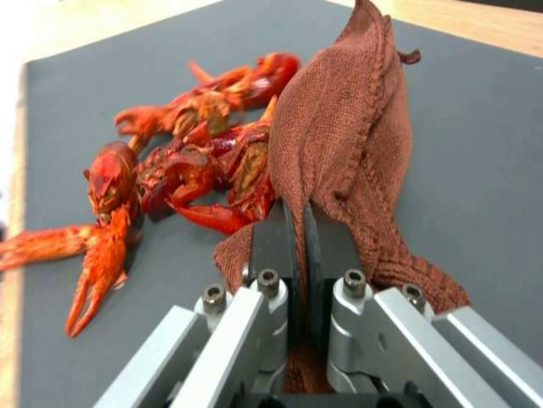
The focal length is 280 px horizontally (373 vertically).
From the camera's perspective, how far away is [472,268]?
12.8 cm

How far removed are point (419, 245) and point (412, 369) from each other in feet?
0.283

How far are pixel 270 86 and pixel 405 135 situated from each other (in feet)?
0.398

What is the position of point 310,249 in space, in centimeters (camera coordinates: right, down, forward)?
(1.5, 1.3, 10.6)

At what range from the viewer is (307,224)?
0.384 feet

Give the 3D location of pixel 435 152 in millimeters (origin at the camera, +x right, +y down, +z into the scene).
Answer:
(108, -26, 179)

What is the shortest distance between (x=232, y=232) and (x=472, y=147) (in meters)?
0.161

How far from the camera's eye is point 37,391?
0.111 m

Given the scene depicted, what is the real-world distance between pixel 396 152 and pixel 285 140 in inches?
2.39

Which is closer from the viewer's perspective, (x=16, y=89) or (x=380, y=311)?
(x=380, y=311)

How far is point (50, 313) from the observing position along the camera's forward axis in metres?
0.132

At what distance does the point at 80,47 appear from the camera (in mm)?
376

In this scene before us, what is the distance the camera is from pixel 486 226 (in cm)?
14.1

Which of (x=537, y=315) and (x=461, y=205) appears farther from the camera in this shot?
(x=461, y=205)

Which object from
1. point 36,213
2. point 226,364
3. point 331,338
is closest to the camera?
point 226,364

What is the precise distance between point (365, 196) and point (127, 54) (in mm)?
335

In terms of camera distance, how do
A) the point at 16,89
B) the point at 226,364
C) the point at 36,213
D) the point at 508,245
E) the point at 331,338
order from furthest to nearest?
the point at 16,89 → the point at 36,213 → the point at 508,245 → the point at 331,338 → the point at 226,364

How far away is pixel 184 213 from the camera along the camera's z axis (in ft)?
0.517

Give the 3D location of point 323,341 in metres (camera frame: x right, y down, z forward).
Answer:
(0.019, 0.036, 0.097)

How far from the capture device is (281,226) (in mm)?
111

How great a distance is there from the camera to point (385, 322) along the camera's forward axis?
0.072 metres

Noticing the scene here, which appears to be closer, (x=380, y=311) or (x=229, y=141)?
(x=380, y=311)

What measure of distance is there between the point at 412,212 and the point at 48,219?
219mm
